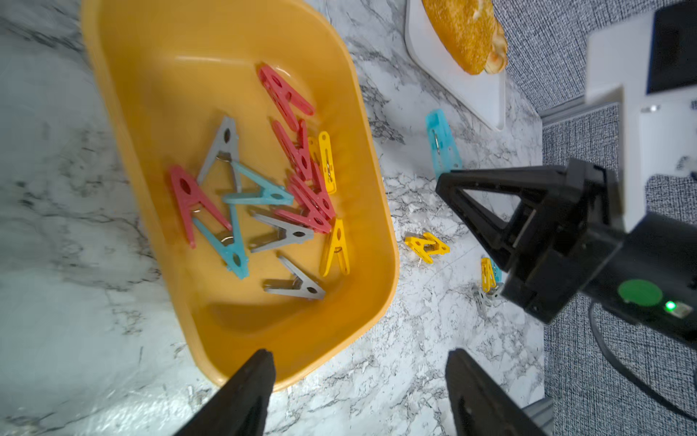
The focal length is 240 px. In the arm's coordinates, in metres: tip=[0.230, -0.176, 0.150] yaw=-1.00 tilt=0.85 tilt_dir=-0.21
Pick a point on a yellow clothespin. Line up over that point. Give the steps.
Yellow clothespin: pixel (415, 242)
Spot straight below the gripper: (252, 300)
Offset right in the image ≈ 0.196 m
Offset up in the image ≈ 0.044 m
Image right, in the arm's axes = (cos(yaw), sin(yaw)) = (cos(-1.00), sin(-1.00)) = (0.540, -0.841)
Image up, in the arm's axes = (-sin(yaw), cos(yaw)) = (0.841, 0.540)
Move = offset right · image right + offset up · image up = 0.196 · (0.540, -0.841) + 0.044 · (0.841, 0.540) = (0.143, -0.141) m
New position = tip + move = (0.230, -0.176) + (0.143, -0.141) = (0.373, -0.317) m
Length of the move = √(0.143² + (-0.141)²) = 0.201 m
Lined up to begin with (within 0.02 m)? 0.201 ≥ 0.02, so no
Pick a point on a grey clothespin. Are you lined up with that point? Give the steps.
Grey clothespin: pixel (306, 289)
Spot straight below the gripper: (252, 300)
Offset right in the image ≈ 0.043 m
Offset up in the image ≈ 0.004 m
Image right, in the arm's axes = (cos(yaw), sin(yaw)) = (cos(-1.00), sin(-1.00)) = (0.540, -0.841)
Image up, in the arm's axes = (-sin(yaw), cos(yaw)) = (0.841, 0.540)
Move = offset right · image right + offset up · image up = 0.043 · (0.540, -0.841) + 0.004 · (0.841, 0.540) = (0.027, -0.034) m
New position = tip + move = (0.230, -0.176) + (0.027, -0.034) = (0.257, -0.210) m
Length of the move = √(0.027² + (-0.034)²) = 0.043 m
Lined up (within 0.02 m)? 0.043 ≥ 0.02, so no
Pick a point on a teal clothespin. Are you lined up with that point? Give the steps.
Teal clothespin: pixel (444, 150)
Spot straight below the gripper: (252, 300)
Offset right in the image ≈ 0.107 m
Offset up in the image ≈ 0.109 m
Image right, in the arm's axes = (cos(yaw), sin(yaw)) = (cos(-1.00), sin(-1.00)) = (0.540, -0.841)
Image up, in the arm's axes = (-sin(yaw), cos(yaw)) = (0.841, 0.540)
Move = offset right · image right + offset up · image up = 0.107 · (0.540, -0.841) + 0.109 · (0.841, 0.540) = (0.149, -0.031) m
New position = tip + move = (0.230, -0.176) + (0.149, -0.031) = (0.379, -0.207) m
Length of the move = √(0.149² + (-0.031)²) = 0.152 m
Lined up (within 0.02 m)? 0.152 ≥ 0.02, so no
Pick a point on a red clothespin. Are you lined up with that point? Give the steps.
Red clothespin: pixel (190, 196)
Spot straight below the gripper: (252, 300)
Offset right in the image ≈ -0.047 m
Offset up in the image ≈ 0.074 m
Image right, in the arm's axes = (cos(yaw), sin(yaw)) = (cos(-1.00), sin(-1.00)) = (0.540, -0.841)
Image up, in the arm's axes = (-sin(yaw), cos(yaw)) = (0.841, 0.540)
Move = offset right · image right + offset up · image up = -0.047 · (0.540, -0.841) + 0.074 · (0.841, 0.540) = (0.037, 0.079) m
New position = tip + move = (0.230, -0.176) + (0.037, 0.079) = (0.267, -0.097) m
Length of the move = √(0.037² + 0.079²) = 0.087 m
Lined up (within 0.02 m)? 0.087 ≥ 0.02, so no
